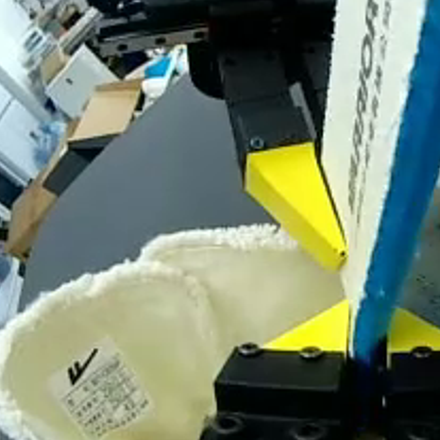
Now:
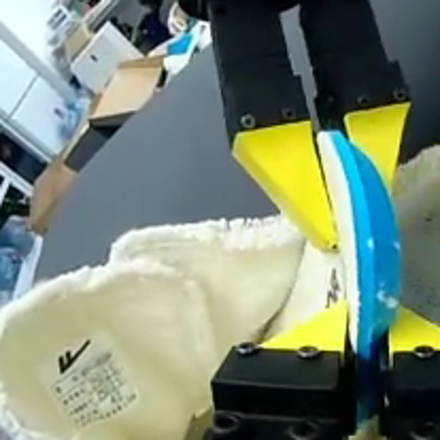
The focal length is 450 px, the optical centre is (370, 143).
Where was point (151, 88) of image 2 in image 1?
[130, 111]
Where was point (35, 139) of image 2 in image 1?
[10, 162]
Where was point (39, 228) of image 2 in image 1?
[17, 251]
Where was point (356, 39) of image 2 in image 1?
moved
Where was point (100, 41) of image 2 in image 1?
[76, 64]
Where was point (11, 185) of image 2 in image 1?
out of view
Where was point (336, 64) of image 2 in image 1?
moved
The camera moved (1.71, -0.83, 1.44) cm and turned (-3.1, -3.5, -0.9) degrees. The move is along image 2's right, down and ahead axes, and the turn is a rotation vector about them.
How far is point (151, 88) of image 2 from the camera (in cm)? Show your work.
Same point in image 1: (130, 111)
Lens distortion: too large to triangulate
Depth by eye ~ 128.8 cm
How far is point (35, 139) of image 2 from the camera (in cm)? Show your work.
Same point in image 1: (10, 162)
Lens distortion: too large to triangulate
Depth by eye ~ 312.9 cm
